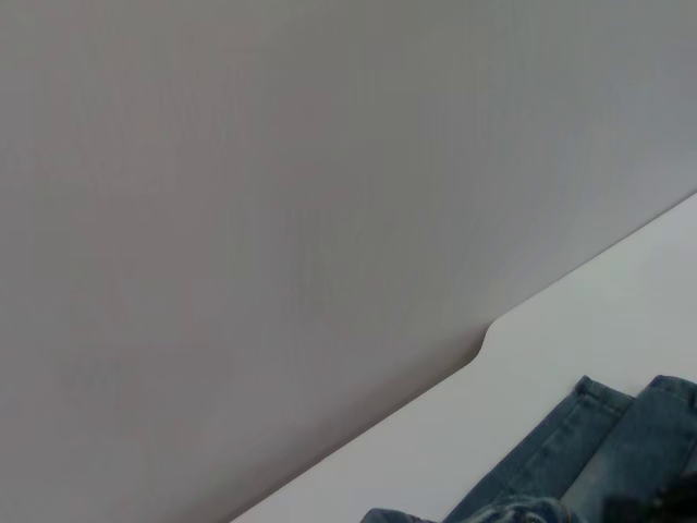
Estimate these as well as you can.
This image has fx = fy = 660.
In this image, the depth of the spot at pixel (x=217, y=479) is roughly forty-eight centimetres.
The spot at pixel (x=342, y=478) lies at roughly forty-eight centimetres from the camera.
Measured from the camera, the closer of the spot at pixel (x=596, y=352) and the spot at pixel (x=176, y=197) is the spot at pixel (x=176, y=197).
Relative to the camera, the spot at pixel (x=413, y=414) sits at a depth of fifty-two centimetres.
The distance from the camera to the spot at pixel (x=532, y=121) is forty-nine centimetres.
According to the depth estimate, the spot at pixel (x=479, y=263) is fifty-four centimetres from the camera.
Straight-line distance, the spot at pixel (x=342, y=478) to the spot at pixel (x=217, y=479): nine centimetres.
